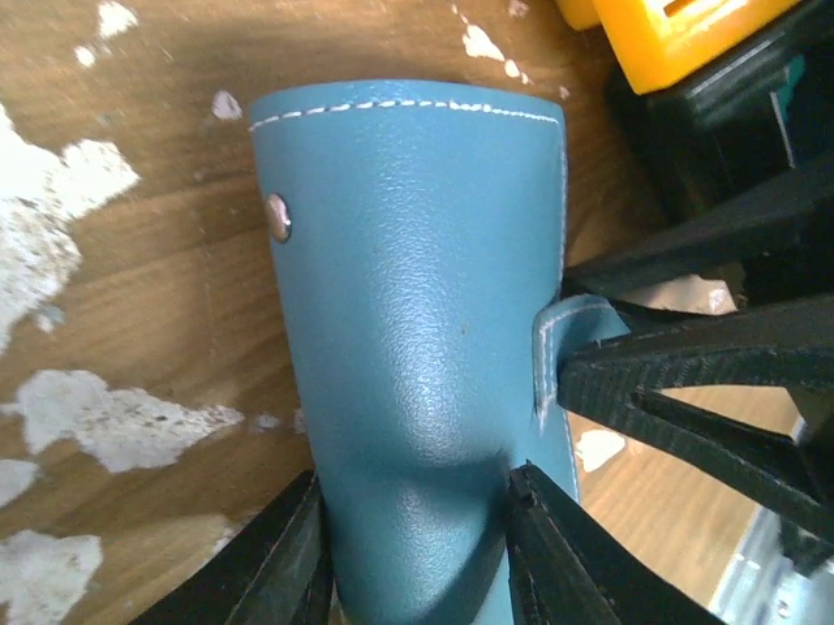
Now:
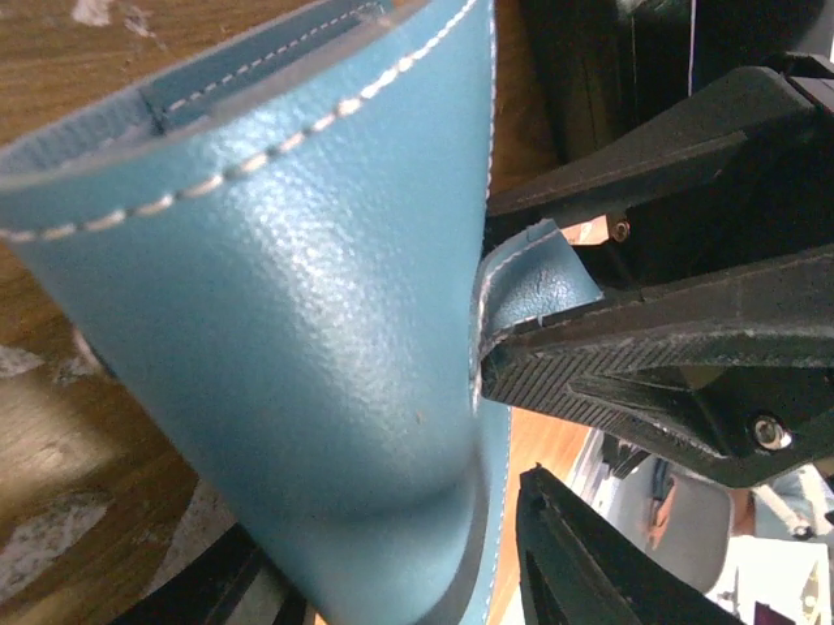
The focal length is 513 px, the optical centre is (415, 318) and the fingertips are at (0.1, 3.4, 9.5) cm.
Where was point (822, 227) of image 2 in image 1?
out of view
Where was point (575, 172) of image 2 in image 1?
[653, 241]
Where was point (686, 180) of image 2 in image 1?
[761, 243]
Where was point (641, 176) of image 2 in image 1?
[711, 241]
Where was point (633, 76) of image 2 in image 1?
[724, 168]
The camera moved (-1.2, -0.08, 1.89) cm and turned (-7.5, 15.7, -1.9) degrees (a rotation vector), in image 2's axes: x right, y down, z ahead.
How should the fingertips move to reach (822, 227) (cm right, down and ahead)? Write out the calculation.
In image 1: out of view, so can't triangulate
Estimated depth ≈ 10.2 cm
Right of the camera = (x - centre x) * depth / focal length = (822 - 415) * 10.2 / 513 = 8.1 cm
Down from the camera = (y - centre y) * depth / focal length = (227 - 318) * 10.2 / 513 = -1.8 cm
Offset = (right, down, depth) - fingertips = (8.1, -1.8, 10.2) - (0.1, 3.4, 9.5) = (8.0, -5.2, 0.7) cm
Between the fingers? no
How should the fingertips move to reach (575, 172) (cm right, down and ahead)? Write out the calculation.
In image 1: (653, 241)
Lens distortion: small
With the camera's turn undone = (653, 241) rotated by (7.5, -15.7, 1.9) degrees = (505, 185)
Parallax in x = 505 - 575 = -70 px
Pixels from centre = 505 - 415 = 90 px
Depth = (focal length * move right - pixels from centre * move ahead) / parallax = (513 * (-1.2) - 90 * 1.89) / (-70) = (-615.6 - 170.1) / (-70) = -785.7 / (-70) = 11.2 cm
Right of the camera = (x - centre x) * depth / focal length = (575 - 415) * 11.2 / 513 = 3.5 cm
Down from the camera = (y - centre y) * depth / focal length = (172 - 318) * 11.2 / 513 = -3.2 cm
Offset = (right, down, depth) - fingertips = (3.5, -3.2, 11.2) - (0.1, 3.4, 9.5) = (3.4, -6.6, 1.7) cm
Between the fingers? no
